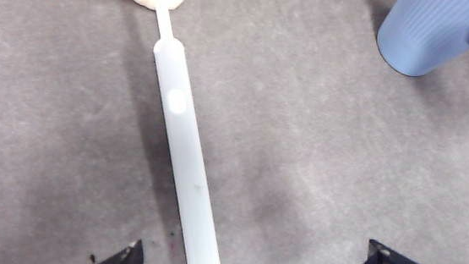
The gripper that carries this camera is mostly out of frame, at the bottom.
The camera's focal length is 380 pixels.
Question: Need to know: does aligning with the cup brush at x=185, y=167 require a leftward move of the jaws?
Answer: Yes.

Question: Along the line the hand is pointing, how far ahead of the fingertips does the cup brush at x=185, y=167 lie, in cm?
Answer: 10.6

